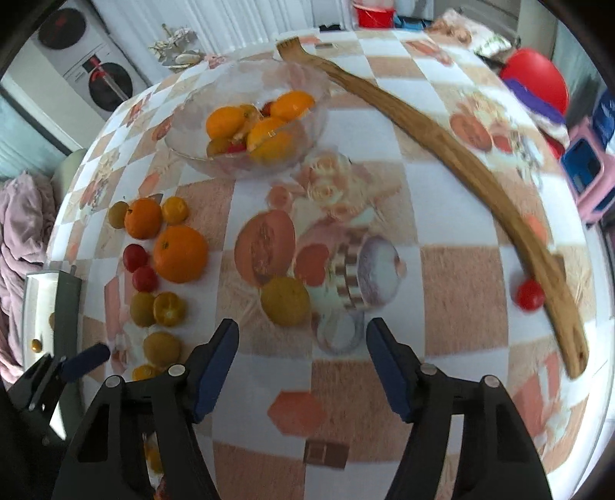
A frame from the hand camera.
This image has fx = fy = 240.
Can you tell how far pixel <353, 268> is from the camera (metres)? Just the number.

0.134

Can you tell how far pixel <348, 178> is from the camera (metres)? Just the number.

0.153

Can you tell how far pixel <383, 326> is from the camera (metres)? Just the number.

0.100

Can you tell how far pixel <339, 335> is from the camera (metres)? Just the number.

0.125

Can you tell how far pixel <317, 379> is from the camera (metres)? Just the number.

0.119

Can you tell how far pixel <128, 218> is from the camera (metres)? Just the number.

0.153

